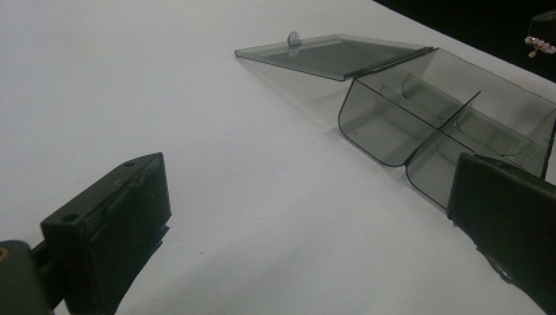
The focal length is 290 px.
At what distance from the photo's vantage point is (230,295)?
0.11 metres

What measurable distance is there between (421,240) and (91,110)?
0.695 feet

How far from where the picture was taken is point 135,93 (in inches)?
7.76

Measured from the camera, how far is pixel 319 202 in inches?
6.46

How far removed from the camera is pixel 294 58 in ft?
0.96

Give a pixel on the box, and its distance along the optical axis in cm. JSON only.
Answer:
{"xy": [453, 118], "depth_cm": 24.5}

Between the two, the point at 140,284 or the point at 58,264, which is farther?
the point at 140,284

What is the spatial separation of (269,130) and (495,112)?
24.3cm

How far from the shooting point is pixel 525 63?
20.39 inches

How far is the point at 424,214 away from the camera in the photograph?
0.584 feet

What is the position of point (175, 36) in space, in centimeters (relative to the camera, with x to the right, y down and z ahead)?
(-10.1, -11.9, 27.8)

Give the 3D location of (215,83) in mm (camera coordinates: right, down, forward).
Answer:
(-51, -61, 232)

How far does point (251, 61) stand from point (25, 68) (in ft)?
0.56

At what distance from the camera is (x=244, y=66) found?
0.27m

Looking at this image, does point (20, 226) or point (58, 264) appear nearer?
point (58, 264)

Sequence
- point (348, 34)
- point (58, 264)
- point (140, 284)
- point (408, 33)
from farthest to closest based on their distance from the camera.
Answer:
1. point (408, 33)
2. point (348, 34)
3. point (140, 284)
4. point (58, 264)

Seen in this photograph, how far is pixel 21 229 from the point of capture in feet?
0.38

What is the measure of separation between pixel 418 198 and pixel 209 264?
140 mm
